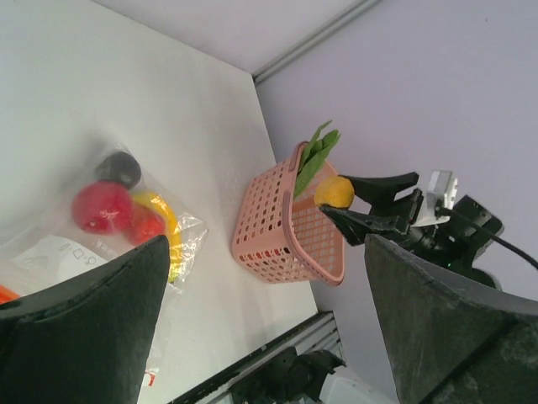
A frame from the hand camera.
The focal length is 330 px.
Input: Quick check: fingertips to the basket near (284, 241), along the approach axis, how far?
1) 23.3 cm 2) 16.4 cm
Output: 1)
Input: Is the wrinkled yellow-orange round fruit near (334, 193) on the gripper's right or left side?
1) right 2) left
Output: 1)
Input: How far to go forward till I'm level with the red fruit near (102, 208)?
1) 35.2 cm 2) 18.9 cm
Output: 2)
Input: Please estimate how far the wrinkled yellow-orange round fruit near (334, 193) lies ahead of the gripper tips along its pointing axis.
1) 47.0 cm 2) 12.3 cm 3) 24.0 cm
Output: 3)
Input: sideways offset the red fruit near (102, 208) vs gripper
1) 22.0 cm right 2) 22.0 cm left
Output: 2)
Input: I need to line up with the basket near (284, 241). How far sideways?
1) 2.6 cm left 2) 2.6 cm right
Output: 2)
